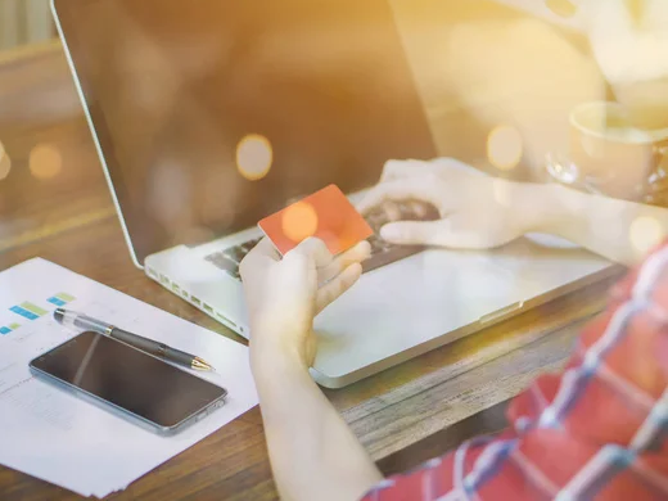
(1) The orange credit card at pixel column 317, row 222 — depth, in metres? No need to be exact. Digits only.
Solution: 1.07
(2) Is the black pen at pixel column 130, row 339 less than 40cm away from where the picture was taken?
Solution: No.
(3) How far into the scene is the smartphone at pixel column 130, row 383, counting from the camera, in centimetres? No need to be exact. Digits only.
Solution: 98
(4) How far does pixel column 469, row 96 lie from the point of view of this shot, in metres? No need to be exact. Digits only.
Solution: 1.38
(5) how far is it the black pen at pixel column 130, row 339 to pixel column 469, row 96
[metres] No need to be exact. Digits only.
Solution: 0.50
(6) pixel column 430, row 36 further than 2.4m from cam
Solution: No.
